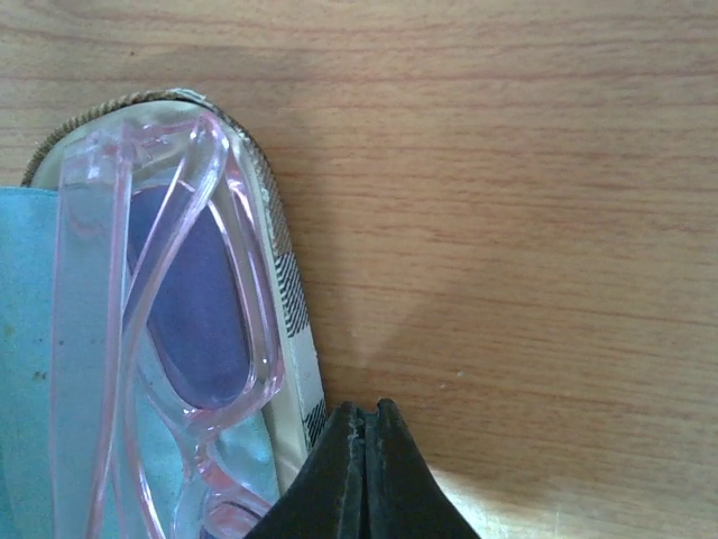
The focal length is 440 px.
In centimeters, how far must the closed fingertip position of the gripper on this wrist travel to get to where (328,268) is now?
3.3

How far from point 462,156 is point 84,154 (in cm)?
8.0

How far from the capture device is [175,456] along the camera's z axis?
0.309ft

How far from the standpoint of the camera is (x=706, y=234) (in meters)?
0.07

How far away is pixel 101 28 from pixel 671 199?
13.6cm

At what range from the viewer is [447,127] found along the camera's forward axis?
0.09 metres

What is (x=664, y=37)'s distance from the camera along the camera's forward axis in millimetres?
74

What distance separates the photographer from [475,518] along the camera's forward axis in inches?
3.65

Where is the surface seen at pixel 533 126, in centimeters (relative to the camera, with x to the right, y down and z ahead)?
(3.3, -2.6, 8.2)

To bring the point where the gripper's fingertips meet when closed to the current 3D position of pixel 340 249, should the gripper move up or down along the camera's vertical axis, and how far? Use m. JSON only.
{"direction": "up", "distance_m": 0.036}

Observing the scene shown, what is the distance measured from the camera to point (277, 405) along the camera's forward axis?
0.299 feet

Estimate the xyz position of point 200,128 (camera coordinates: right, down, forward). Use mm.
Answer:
(-32, -28, 89)

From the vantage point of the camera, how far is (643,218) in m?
0.08

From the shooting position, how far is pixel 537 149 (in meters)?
0.08

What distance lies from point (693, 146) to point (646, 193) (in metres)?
0.01

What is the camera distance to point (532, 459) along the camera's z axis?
88 mm

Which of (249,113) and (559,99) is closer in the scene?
(559,99)

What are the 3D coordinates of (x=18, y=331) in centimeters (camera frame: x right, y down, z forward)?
(-7.1, 1.3, 9.1)

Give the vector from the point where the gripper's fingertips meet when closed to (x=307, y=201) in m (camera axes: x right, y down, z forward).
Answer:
(-0.013, -0.047, 0.003)

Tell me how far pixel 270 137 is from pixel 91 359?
0.203 feet

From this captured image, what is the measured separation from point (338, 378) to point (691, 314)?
7.0cm

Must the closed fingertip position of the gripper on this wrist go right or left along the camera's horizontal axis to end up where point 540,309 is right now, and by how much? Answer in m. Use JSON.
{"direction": "right", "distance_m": 0.034}
